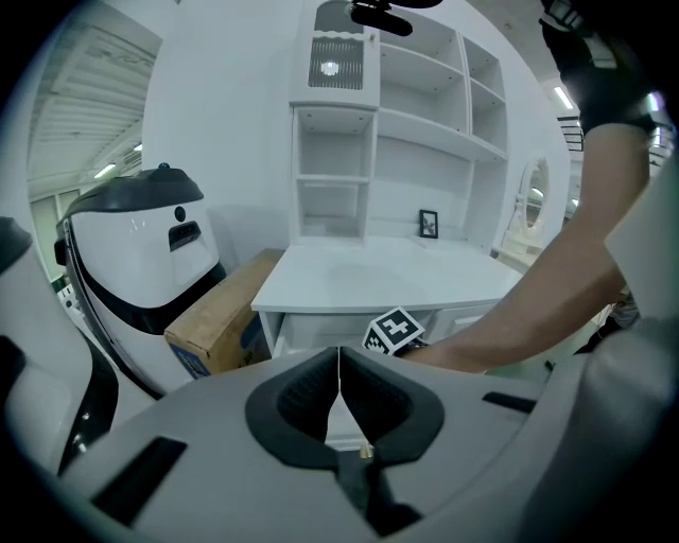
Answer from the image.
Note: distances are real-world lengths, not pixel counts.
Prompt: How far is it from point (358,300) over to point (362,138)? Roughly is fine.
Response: 28 in

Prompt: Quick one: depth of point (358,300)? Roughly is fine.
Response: 13 in

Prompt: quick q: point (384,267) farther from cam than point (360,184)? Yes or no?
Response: no

